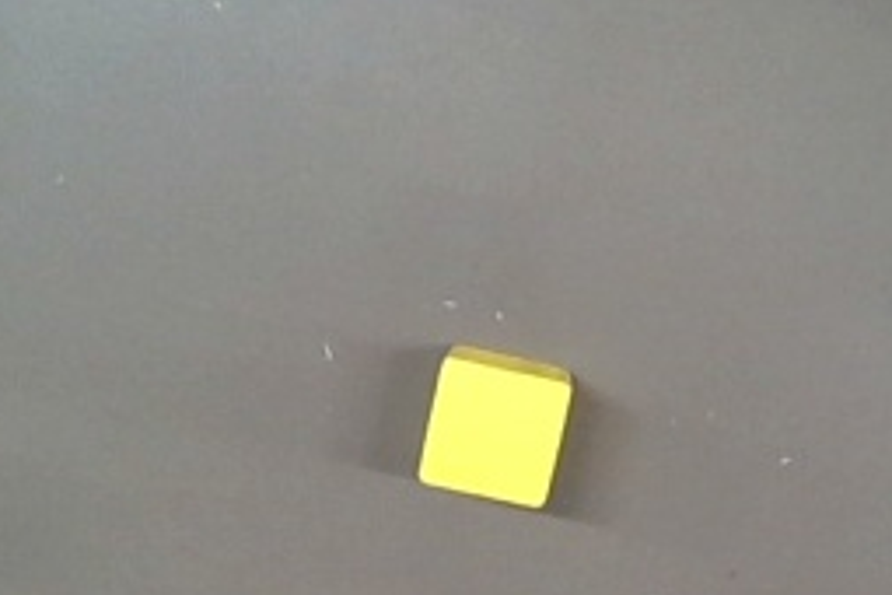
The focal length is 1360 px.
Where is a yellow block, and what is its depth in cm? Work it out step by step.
Location: (501, 407)
Edges: (482, 494), (511, 357)
Apparent span = sqrt((511 - 482)^2 + (494 - 357)^2) = 140 px
Physical span ≈ 5.3 cm
Distance from the camera = focal length * physical span / apparent span = 1360 * 5.3 / 140 = 51.5 cm
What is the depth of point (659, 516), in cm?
56.7
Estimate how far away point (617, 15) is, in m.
0.532
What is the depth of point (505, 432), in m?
0.512
